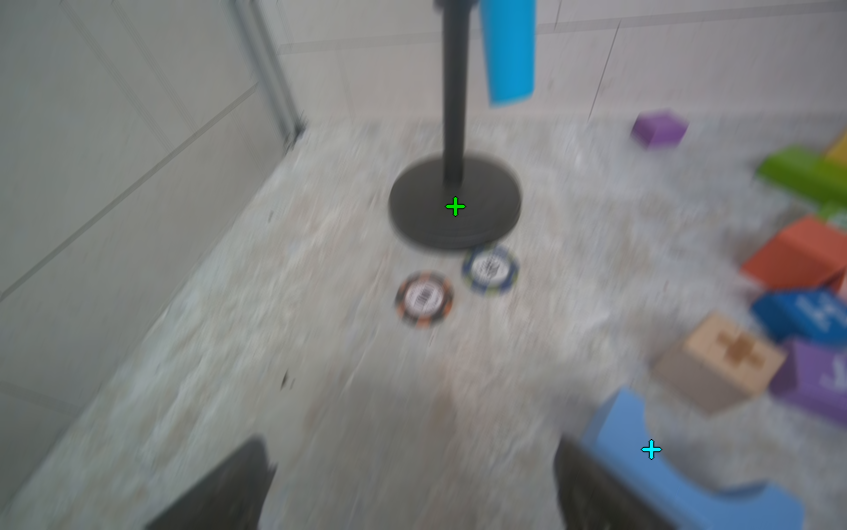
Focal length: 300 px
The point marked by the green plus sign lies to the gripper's right.
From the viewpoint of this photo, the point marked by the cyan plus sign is 11.5cm away.
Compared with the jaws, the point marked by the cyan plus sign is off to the right.
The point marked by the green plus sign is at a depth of 23.7cm.
